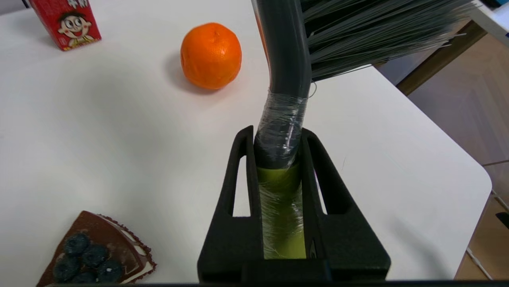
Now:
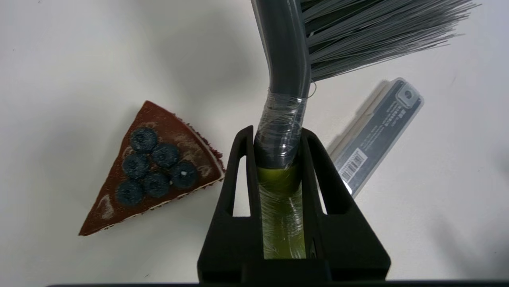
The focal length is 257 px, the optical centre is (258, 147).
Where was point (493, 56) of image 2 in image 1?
[371, 147]
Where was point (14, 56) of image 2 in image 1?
out of view
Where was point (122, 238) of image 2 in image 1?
out of view
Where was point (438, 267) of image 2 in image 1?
out of view
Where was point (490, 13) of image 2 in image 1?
[362, 118]
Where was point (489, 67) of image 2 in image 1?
[370, 155]
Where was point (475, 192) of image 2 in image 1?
hidden
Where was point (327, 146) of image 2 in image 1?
hidden
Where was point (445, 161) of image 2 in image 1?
hidden
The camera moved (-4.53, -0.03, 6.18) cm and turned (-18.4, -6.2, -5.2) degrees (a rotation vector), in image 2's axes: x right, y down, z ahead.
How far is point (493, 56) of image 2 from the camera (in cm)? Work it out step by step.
Same point in image 1: (371, 147)
Lens distortion: small
With the camera's turn undone = (371, 147) rotated by (18.4, 6.2, 5.2) degrees = (416, 72)
Disparity in x = 416 − 493 = -77 px
Pixels from centre = 416 − 258 = 158 px
Depth = (focal length × move right − pixels from centre × move ahead) / disparity = (257 × (-4.53) − 158 × 6.18) / (-77) = (-1164.21 − 976.44) / (-77) = -2140.65 / (-77) = 27.8 cm
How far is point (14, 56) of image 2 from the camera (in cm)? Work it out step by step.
Same point in image 1: out of view, so can't triangulate
Estimated depth ≈ 20.0 cm
